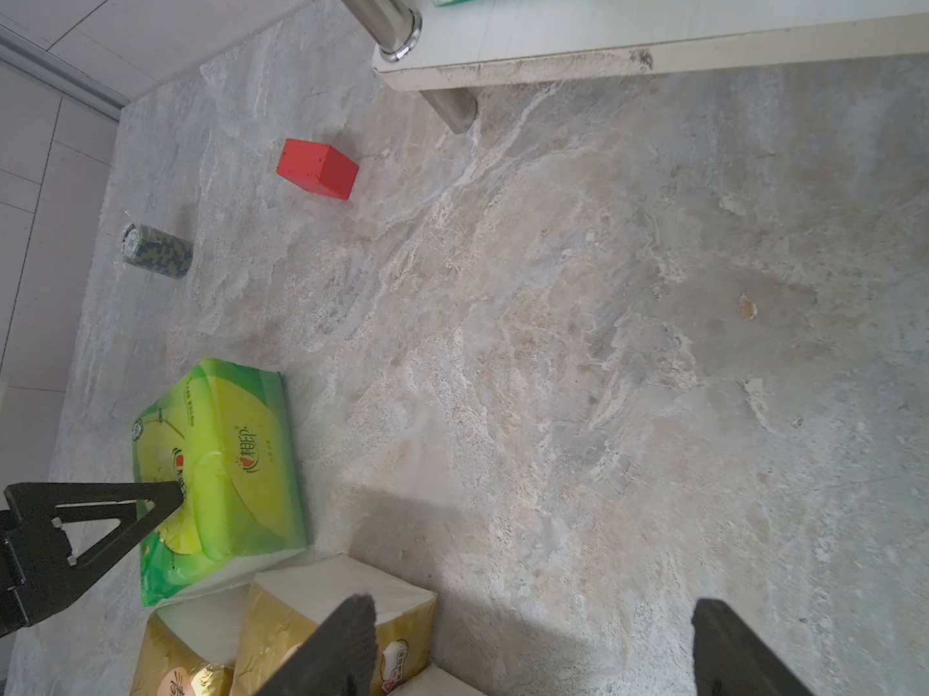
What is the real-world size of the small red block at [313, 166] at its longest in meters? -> About 0.064 m
